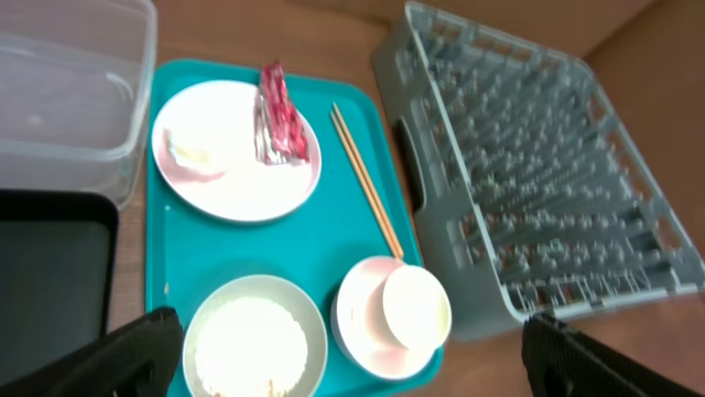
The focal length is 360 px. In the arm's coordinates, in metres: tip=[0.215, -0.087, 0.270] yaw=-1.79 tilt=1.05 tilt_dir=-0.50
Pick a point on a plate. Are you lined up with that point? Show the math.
Plate: pixel (253, 193)
Spot straight below the gripper: (211, 382)
Offset right in the image ≈ 0.008 m
Offset up in the image ≈ 0.191 m
Image right, in the arm's axes = (cos(yaw), sin(yaw)) = (cos(-1.79), sin(-1.79)) = (-0.217, -0.976)
Image up, in the arm's axes = (-sin(yaw), cos(yaw)) = (0.976, -0.217)
Move = offset right · image right + offset up · image up = 0.008 · (-0.217, -0.976) + 0.191 · (0.976, -0.217) = (0.185, -0.049) m
Target = tip + move = (0.215, -0.087) + (0.185, -0.049) = (0.400, -0.136) m
Distance to move = √(0.185² + (-0.049)²) = 0.191 m
Lined up (within 0.02 m)? 0.191 ≥ 0.02, so no
